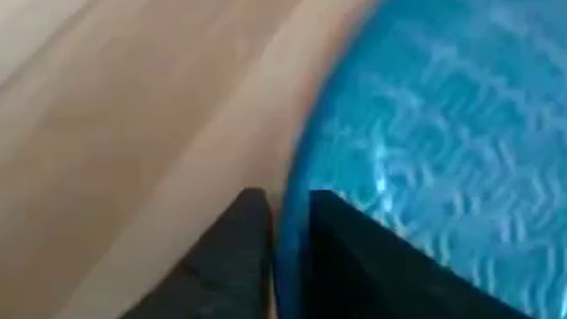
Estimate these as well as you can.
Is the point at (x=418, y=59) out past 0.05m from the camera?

yes

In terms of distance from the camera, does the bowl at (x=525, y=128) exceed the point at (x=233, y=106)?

no

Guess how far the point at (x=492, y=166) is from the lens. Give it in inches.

I'd estimate 4.9in.

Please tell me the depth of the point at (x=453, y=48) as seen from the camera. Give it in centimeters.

11.6cm from the camera.

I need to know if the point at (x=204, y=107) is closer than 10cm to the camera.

no

